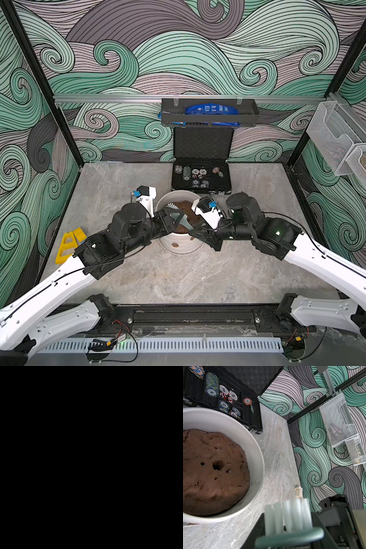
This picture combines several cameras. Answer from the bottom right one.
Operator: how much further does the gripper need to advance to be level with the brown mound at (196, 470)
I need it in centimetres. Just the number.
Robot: 11.1
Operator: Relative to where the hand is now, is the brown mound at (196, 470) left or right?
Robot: left
